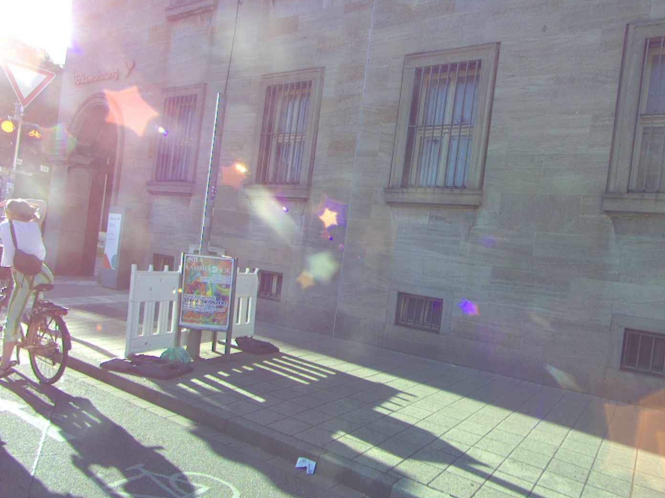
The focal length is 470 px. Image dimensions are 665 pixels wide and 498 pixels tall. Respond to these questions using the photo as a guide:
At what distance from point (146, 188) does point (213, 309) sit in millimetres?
7210

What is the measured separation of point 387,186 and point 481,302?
2480 mm

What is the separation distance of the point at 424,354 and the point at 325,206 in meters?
3.17

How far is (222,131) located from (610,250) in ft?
17.1

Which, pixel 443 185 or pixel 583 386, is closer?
pixel 583 386

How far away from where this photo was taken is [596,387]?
5.76 meters

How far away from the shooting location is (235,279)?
593 cm

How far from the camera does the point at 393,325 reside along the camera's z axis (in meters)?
7.68

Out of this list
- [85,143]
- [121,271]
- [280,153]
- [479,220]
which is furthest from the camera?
[85,143]

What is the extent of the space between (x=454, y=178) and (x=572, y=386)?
3.34 meters

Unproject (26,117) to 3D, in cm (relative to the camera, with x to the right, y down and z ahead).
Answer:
(-2486, -1033, 4174)

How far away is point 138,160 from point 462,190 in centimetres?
869

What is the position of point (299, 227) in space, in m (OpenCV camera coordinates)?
(-0.60, -0.38, 9.07)

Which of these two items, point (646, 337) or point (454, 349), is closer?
point (646, 337)

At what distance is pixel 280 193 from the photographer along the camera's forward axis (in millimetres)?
9291

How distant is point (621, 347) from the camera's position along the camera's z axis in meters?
5.67

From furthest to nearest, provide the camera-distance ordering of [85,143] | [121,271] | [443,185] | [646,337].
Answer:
[85,143], [121,271], [443,185], [646,337]

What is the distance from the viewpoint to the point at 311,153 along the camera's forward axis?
9.03 metres

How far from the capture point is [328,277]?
858cm

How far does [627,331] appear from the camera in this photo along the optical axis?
18.9 feet

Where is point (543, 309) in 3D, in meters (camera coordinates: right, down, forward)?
(2.93, 0.81, 6.28)

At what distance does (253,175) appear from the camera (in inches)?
389

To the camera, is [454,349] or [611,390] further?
[454,349]
